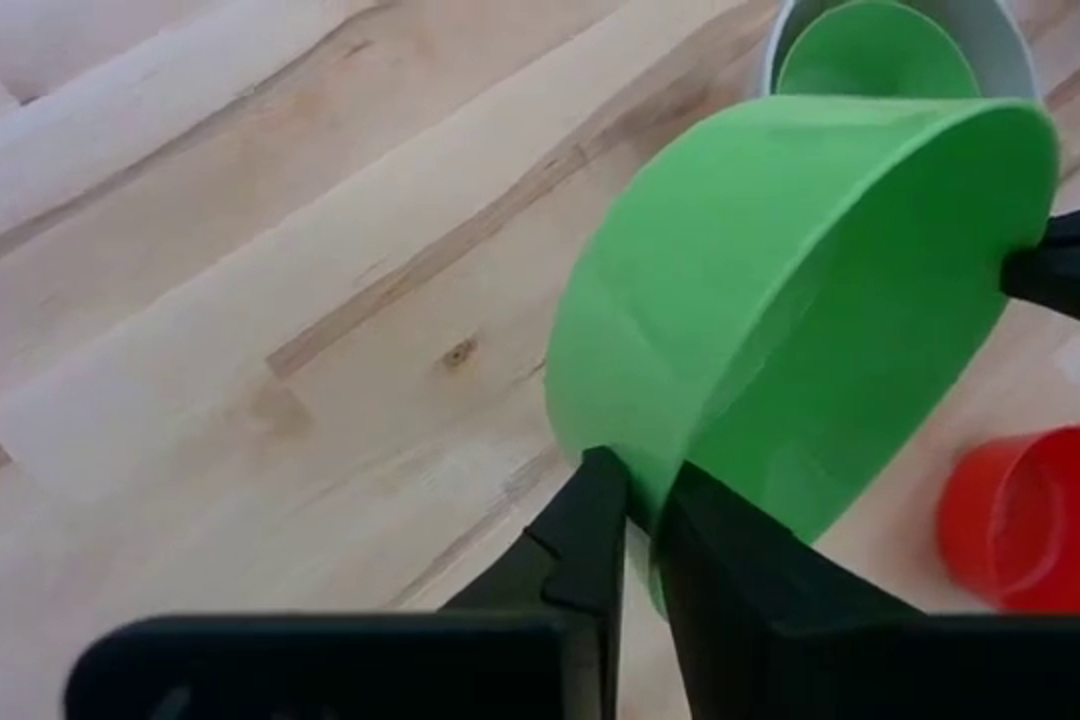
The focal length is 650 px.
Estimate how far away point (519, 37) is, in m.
0.309
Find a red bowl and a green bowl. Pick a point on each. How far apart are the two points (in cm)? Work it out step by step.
Red bowl: pixel (1047, 511), depth ≈ 39.5 cm
Green bowl: pixel (723, 261), depth ≈ 9.4 cm
Gap across the image ≈ 28.6 cm
Depth gap = 39.5 − 9.4 = 30.1 cm
Straight-line distance = √(gap across the image² + depth gap²) = √(28.6² + 30.1²) = 41.5 cm
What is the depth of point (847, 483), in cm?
17.2
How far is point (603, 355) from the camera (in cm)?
11.1
